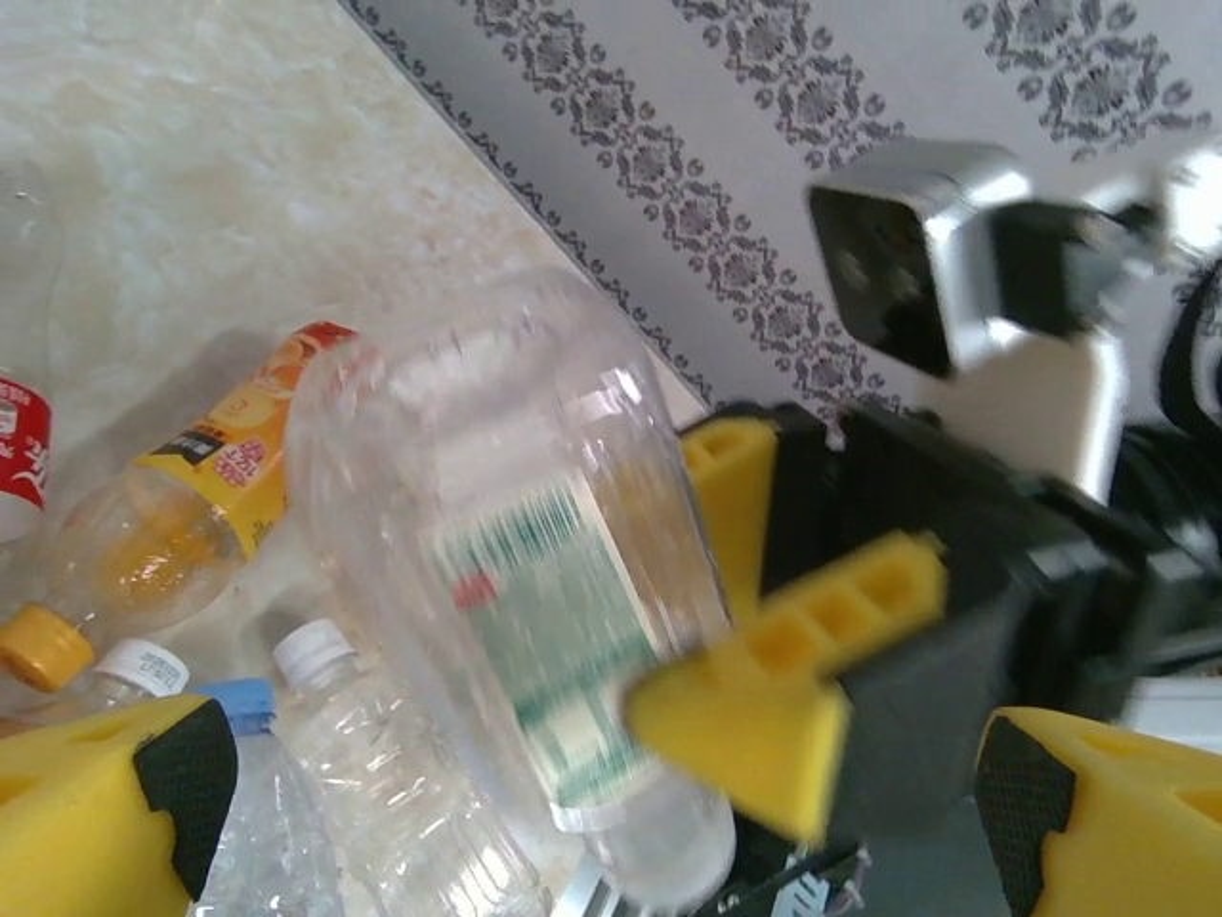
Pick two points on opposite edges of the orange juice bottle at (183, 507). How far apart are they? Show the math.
Physical size ≈ 6.0 cm
Endpoints: (142, 455), (234, 572)
Size in pixels = √((234 - 142)² + (572 - 455)²) = 149 px
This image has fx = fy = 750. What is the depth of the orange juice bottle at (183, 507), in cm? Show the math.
Distance = focal length · physical size / size in pixels = 750 · 6.0 / 149 = 30.2 cm
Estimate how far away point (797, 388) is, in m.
0.684
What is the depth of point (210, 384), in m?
0.387
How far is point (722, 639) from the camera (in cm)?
14.0
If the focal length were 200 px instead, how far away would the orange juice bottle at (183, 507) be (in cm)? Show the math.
Distance = focal length · physical size / size in pixels = 200 · 6.0 / 149 = 8.1 cm
